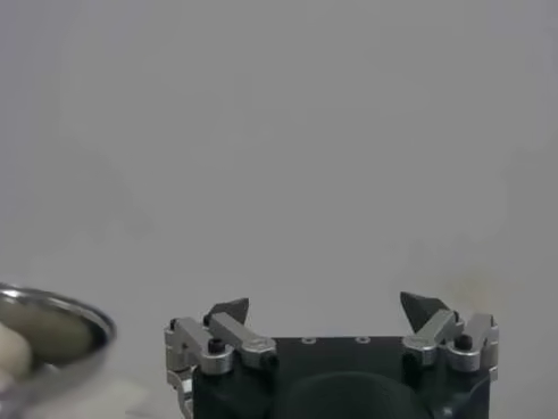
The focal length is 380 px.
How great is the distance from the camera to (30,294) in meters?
0.439

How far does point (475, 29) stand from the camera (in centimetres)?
58.1

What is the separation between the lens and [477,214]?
0.581m

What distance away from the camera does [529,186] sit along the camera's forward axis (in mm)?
575

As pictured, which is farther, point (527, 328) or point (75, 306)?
point (527, 328)

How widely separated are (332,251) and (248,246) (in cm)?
13.6

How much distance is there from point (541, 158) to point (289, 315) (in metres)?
0.485

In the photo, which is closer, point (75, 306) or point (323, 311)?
point (75, 306)

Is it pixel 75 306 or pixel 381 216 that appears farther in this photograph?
pixel 381 216

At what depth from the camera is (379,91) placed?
59.9cm

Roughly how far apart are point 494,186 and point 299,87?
35.5 centimetres

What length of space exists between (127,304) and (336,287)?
0.339m

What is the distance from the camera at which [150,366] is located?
0.624 m

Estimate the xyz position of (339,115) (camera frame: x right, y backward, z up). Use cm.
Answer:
(9.8, -60.2, 15.1)

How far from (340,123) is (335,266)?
23.2 cm

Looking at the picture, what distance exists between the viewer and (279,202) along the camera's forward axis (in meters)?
0.604

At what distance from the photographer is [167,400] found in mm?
609

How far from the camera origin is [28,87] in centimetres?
61.7

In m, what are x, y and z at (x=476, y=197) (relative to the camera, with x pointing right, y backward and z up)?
(0.322, -0.584, 0.019)

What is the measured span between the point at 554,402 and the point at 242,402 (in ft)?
2.141

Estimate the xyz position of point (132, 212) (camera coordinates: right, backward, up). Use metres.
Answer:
(-0.232, -0.616, -0.005)
